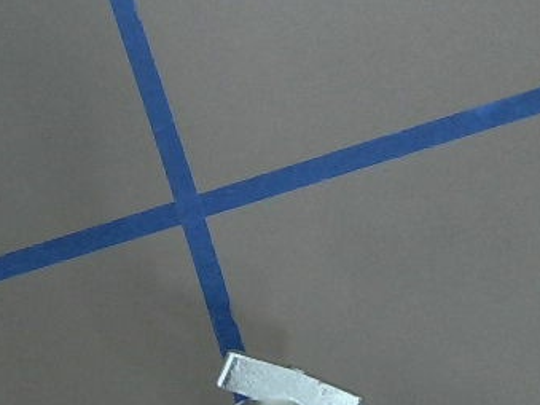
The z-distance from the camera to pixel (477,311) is 309 millimetres.
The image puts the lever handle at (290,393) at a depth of 255 millimetres.
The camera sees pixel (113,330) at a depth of 306 millimetres.
